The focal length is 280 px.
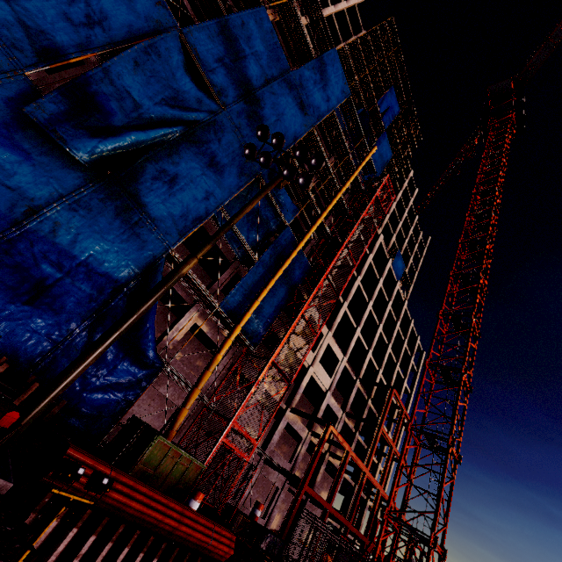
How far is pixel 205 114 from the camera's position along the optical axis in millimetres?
14938

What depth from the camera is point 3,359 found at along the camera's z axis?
9398 mm

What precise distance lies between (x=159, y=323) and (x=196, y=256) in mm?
13197

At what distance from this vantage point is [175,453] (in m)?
11.1

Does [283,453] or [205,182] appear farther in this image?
[283,453]

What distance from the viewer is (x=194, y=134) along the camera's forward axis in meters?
14.8

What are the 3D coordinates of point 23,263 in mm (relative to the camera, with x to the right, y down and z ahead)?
(-9143, -607, 9969)

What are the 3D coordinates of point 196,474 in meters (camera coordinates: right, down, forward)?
(-3.68, 8.40, 12.20)

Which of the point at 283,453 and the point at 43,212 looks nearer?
the point at 43,212

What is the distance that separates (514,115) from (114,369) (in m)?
64.7

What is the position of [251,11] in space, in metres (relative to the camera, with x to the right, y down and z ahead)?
(-1.87, -17.08, 17.83)

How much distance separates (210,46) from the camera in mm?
15609

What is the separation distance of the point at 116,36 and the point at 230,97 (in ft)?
19.8

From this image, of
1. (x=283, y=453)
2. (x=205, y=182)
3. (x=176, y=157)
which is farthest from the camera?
(x=283, y=453)

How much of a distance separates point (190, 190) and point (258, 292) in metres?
7.02

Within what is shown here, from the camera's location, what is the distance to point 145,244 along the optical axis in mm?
12984

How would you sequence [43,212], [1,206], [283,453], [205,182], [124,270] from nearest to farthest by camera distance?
[1,206]
[43,212]
[124,270]
[205,182]
[283,453]

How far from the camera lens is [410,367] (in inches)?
1662

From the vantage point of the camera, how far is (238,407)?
1549cm

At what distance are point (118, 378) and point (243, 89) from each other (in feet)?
57.2

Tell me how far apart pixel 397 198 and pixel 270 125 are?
1475 inches

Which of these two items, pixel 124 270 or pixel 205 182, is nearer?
pixel 124 270

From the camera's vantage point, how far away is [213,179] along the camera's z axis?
51.4ft
